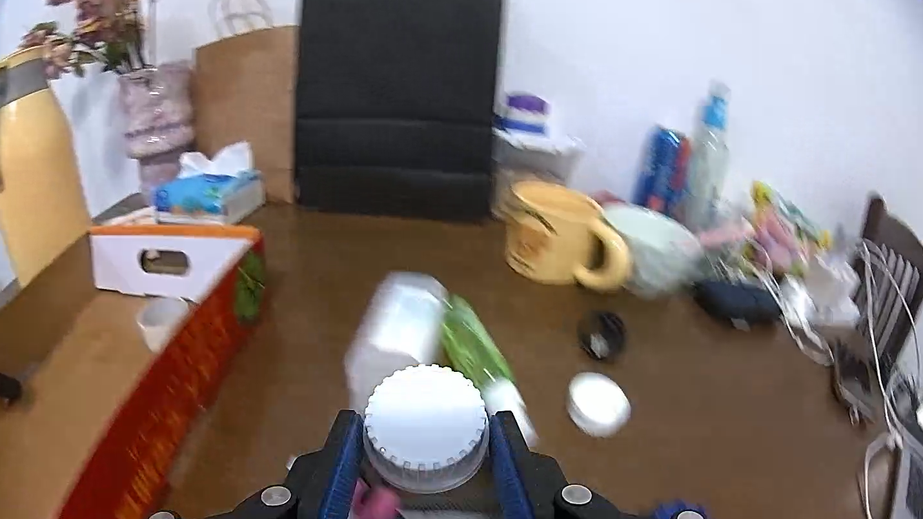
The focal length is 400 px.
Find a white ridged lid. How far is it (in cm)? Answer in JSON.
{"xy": [426, 413], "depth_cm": 11.3}
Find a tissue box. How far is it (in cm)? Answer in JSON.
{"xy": [204, 197], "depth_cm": 42.4}
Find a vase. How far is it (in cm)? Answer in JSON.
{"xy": [153, 95], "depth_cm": 41.7}
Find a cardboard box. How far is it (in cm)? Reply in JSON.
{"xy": [114, 419], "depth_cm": 13.4}
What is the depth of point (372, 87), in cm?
40.8
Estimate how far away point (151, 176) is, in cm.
49.8
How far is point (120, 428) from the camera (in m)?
0.14
